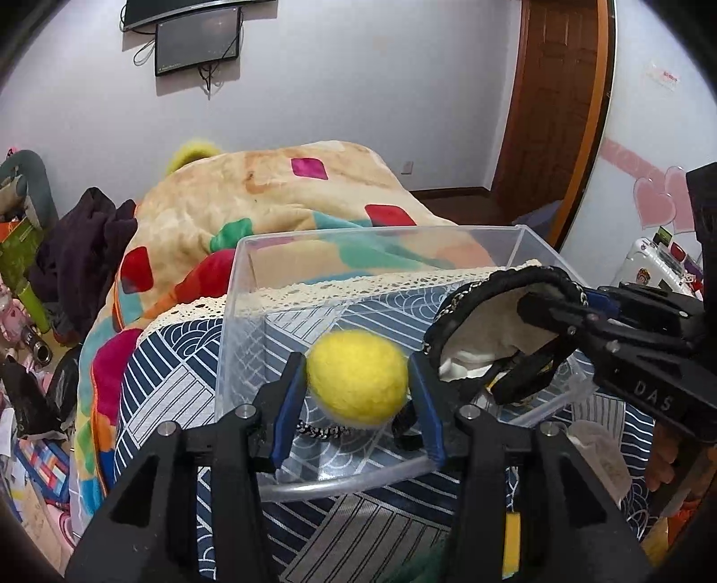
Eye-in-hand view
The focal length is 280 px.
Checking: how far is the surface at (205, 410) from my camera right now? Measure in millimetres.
149 mm
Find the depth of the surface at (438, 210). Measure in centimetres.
179.8 cm
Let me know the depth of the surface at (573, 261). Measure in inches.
40.1 in
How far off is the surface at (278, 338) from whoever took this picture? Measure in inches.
8.0 in
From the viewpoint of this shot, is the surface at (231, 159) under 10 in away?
no
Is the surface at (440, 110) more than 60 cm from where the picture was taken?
yes
